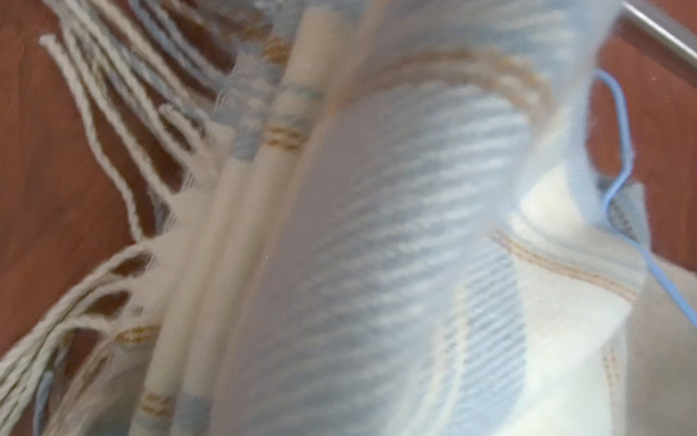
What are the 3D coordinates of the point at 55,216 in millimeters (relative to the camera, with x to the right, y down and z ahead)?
(-106, 0, 154)

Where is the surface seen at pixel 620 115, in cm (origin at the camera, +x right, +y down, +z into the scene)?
(16.6, -6.2, 34.3)

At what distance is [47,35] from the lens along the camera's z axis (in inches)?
5.98

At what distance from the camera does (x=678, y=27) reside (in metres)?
0.318

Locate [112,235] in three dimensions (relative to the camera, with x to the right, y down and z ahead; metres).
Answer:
(-0.090, 0.007, 0.165)

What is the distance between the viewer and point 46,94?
0.153m

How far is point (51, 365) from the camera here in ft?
0.494

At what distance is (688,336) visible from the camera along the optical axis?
0.347 m

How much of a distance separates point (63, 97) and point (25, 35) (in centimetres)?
2.4

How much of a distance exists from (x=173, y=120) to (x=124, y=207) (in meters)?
0.036

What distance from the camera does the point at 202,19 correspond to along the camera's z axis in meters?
0.181

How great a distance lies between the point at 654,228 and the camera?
360mm

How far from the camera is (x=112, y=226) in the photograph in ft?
0.542

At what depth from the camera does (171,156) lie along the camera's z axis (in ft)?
0.568

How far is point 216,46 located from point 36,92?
2.81 inches

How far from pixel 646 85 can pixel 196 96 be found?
31.6 cm
